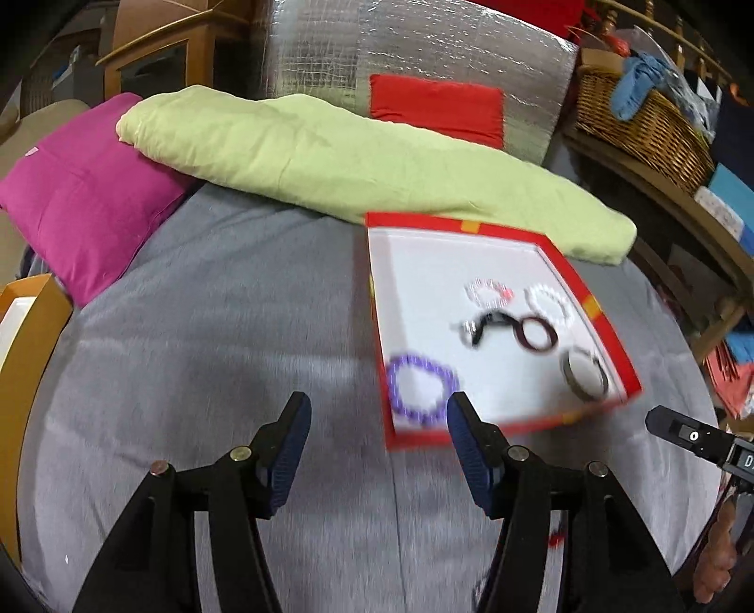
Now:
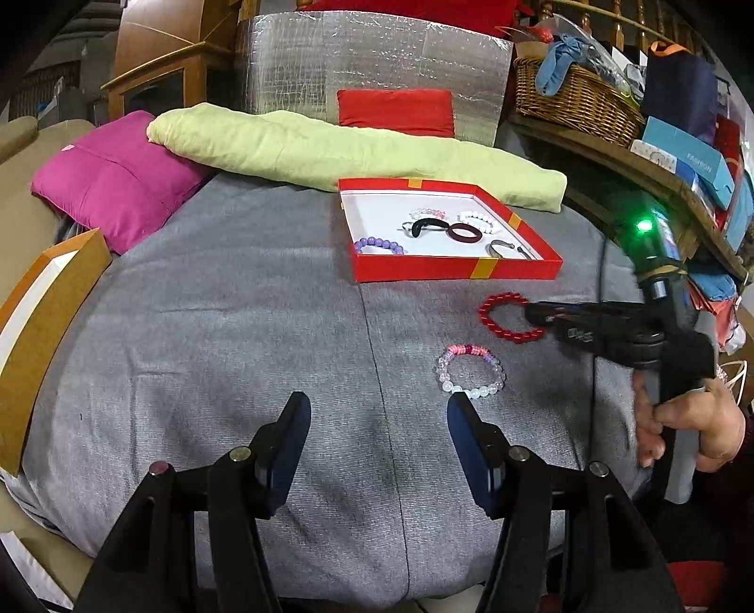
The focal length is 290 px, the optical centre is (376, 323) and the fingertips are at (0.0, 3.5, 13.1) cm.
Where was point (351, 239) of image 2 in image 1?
[382, 358]
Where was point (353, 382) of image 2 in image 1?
out of view
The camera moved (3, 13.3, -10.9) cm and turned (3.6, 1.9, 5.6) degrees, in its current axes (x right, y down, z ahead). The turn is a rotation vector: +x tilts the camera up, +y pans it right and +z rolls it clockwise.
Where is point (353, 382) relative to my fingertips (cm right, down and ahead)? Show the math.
Match in image 1: out of view, so can't triangulate
Depth by eye ≈ 19.8 cm
Right of the camera = (x − centre x) × depth ÷ focal length = (353 − 376) × 19.8 ÷ 290 = -1.6 cm
Down from the camera = (y − centre y) × depth ÷ focal length = (382 − 323) × 19.8 ÷ 290 = 4.0 cm
Offset = (right, down, depth) − fingertips = (-1.6, 4.0, 19.8) − (0.0, 3.5, 13.1) = (-1.6, 0.5, 6.7) cm
Would the fingertips close on that exact spot? no
